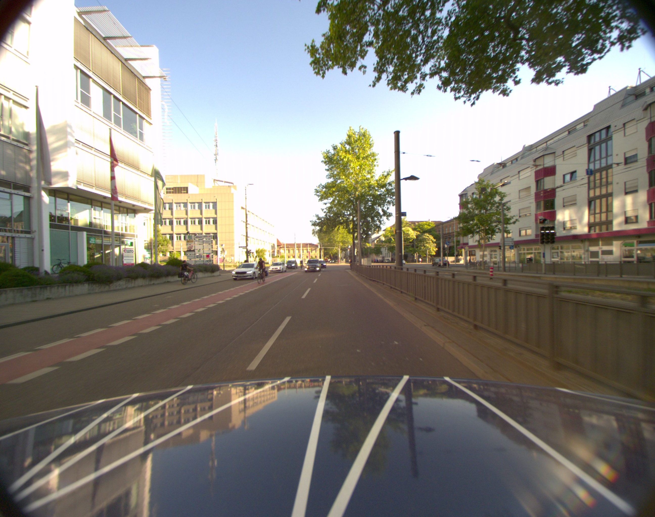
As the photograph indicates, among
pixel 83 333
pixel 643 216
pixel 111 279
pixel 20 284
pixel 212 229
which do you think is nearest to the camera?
pixel 83 333

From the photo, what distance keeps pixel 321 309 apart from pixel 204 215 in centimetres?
7279

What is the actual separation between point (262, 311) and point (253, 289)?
606cm

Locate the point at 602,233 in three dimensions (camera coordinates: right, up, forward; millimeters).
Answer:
(29601, 2938, 24905)

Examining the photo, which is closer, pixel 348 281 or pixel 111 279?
pixel 111 279

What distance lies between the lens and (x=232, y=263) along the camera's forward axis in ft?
225

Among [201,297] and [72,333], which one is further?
[201,297]

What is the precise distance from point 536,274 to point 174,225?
267 feet

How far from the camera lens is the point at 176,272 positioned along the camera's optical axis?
17173 mm

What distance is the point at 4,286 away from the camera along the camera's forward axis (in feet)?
28.1

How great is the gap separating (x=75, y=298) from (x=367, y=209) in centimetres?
2270

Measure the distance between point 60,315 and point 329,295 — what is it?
949 cm

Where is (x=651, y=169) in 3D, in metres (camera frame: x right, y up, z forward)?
(27.14, 7.70, 19.34)

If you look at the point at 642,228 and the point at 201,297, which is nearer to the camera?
the point at 201,297

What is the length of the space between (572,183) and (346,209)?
85.9 feet

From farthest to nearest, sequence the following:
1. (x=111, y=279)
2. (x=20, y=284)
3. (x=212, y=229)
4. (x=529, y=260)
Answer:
(x=212, y=229) > (x=529, y=260) > (x=111, y=279) > (x=20, y=284)

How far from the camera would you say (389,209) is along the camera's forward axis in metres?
25.8

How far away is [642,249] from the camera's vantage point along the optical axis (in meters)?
20.6

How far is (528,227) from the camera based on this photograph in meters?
32.1

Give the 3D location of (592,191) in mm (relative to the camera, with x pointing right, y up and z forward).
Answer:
(28275, 7433, 24672)

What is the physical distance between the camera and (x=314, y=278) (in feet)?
63.7

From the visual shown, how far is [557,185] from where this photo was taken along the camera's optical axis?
1101 inches

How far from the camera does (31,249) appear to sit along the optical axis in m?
16.5
